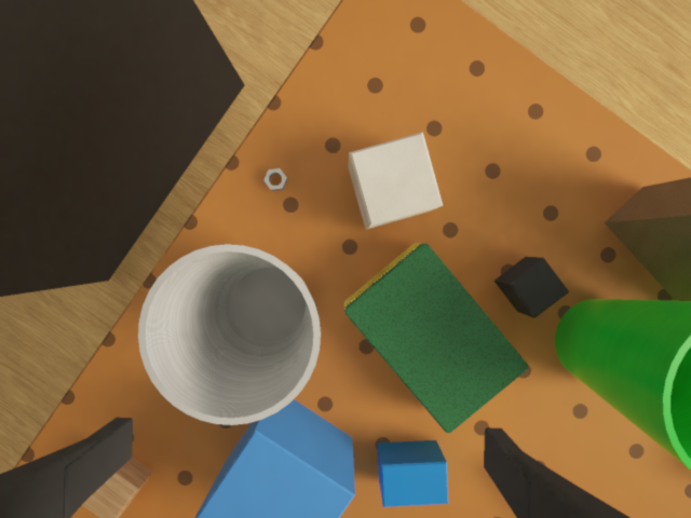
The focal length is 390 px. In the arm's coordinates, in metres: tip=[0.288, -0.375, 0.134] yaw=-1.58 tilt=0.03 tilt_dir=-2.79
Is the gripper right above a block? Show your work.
Block: pixel (285, 469)
Spot straight below the gripper: (326, 335)
Gap right in the picture ~ -0.017 m
Gap up in the picture ~ -0.055 m
Picture right, in the arm's axes = (cos(yaw), sin(yaw)) = (cos(-1.58), sin(-1.58)) = (-0.009, -1.000)
Picture up, in the arm's axes = (-sin(yaw), cos(yaw)) = (1.000, -0.009)
Move = gap right * picture right + gap up * picture up = -0.017 * (-0.009, -1.000) + (-0.055) * (1.000, -0.009) = (-0.055, 0.017) m
New position = tip + move = (0.288, -0.375) + (-0.055, 0.017) = (0.233, -0.358) m
Distance to move = sqrt((-0.055)**2 + 0.017**2) = 0.058 m
Lined up (within 0.02 m)? 0.058 >= 0.02, so no
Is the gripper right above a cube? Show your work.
Cube: pixel (531, 286)
Spot straight below the gripper: (326, 335)
Gap right in the picture ~ 0.124 m
Gap up in the picture ~ 0.039 m
Picture right, in the arm's axes = (cos(yaw), sin(yaw)) = (cos(-1.58), sin(-1.58)) = (-0.009, -1.000)
Picture up, in the arm's axes = (-sin(yaw), cos(yaw)) = (1.000, -0.009)
Move = gap right * picture right + gap up * picture up = 0.124 * (-0.009, -1.000) + 0.039 * (1.000, -0.009) = (0.038, -0.124) m
New position = tip + move = (0.288, -0.375) + (0.038, -0.124) = (0.326, -0.499) m
Distance to move = sqrt(0.038**2 + (-0.124)**2) = 0.130 m
Lined up (within 0.02 m)? 0.130 >= 0.02, so no
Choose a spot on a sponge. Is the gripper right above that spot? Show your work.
Sponge: pixel (434, 336)
Spot straight below the gripper: (326, 335)
Gap right in the picture ~ 0.064 m
Gap up in the picture ~ 0.010 m
Picture right, in the arm's axes = (cos(yaw), sin(yaw)) = (cos(-1.58), sin(-1.58)) = (-0.009, -1.000)
Picture up, in the arm's axes = (-sin(yaw), cos(yaw)) = (1.000, -0.009)
Move = gap right * picture right + gap up * picture up = 0.064 * (-0.009, -1.000) + 0.010 * (1.000, -0.009) = (0.009, -0.064) m
New position = tip + move = (0.288, -0.375) + (0.009, -0.064) = (0.297, -0.439) m
Distance to move = sqrt(0.009**2 + (-0.064)**2) = 0.065 m
Lined up (within 0.02 m)? 0.065 >= 0.02, so no
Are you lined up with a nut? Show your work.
Nut: pixel (271, 174)
Spot straight below the gripper: (326, 335)
Gap right in the picture ~ -0.038 m
Gap up in the picture ~ 0.106 m
Picture right, in the arm's axes = (cos(yaw), sin(yaw)) = (cos(-1.58), sin(-1.58)) = (-0.009, -1.000)
Picture up, in the arm's axes = (-sin(yaw), cos(yaw)) = (1.000, -0.009)
Move = gap right * picture right + gap up * picture up = -0.038 * (-0.009, -1.000) + 0.106 * (1.000, -0.009) = (0.106, 0.037) m
New position = tip + move = (0.288, -0.375) + (0.106, 0.037) = (0.394, -0.338) m
Distance to move = sqrt(0.106**2 + 0.037**2) = 0.112 m
Lined up (within 0.02 m)? 0.112 >= 0.02, so no
